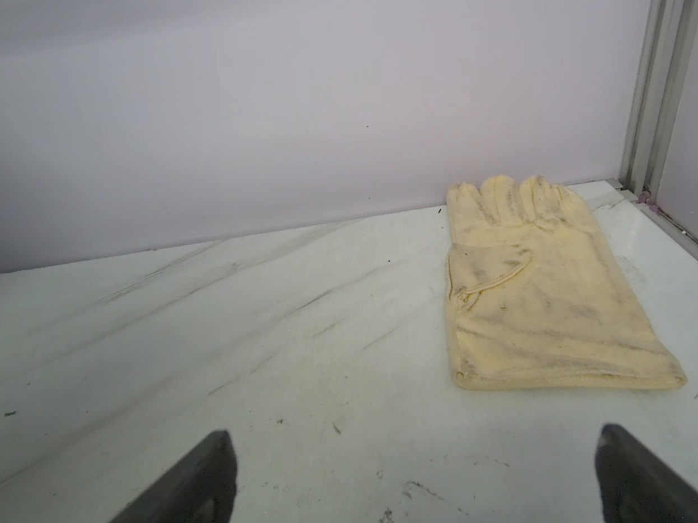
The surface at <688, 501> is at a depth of 6cm.
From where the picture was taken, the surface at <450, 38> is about 34cm away.
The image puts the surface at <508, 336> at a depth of 24cm.
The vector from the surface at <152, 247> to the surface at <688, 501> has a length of 49cm.
